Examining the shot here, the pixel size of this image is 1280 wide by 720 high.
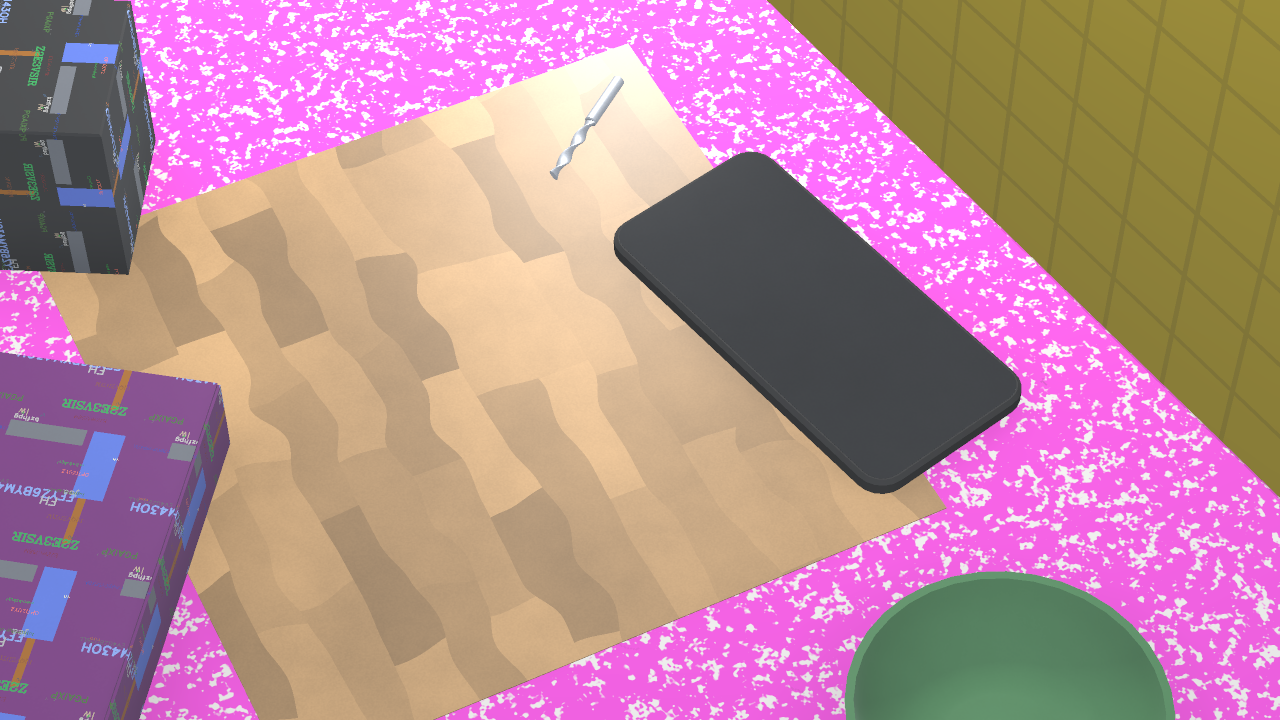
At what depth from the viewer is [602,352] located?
1.16 meters

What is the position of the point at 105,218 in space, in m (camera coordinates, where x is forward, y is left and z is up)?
(1.153, 0.198, 0.052)

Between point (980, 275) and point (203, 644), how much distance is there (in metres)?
0.33

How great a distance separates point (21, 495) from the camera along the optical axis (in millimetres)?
1071

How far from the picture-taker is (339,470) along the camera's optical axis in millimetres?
1121

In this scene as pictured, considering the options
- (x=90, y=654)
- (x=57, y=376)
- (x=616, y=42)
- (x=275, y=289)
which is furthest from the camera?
(x=616, y=42)

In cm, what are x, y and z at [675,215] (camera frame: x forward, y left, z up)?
(118.7, -1.4, 5.5)

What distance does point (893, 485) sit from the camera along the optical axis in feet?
3.64

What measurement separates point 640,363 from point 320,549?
0.14 metres

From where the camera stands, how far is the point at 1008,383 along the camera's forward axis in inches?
44.72

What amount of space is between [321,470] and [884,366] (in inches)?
8.22

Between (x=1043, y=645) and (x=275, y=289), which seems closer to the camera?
(x=1043, y=645)

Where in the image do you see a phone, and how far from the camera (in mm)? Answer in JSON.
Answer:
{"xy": [818, 321], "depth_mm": 1154}

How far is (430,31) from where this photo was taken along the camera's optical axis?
4.136ft

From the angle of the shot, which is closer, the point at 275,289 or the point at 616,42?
the point at 275,289

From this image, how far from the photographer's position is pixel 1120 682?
1.05 m

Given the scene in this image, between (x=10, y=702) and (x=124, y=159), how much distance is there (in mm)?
236

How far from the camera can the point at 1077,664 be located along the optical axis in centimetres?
105.7
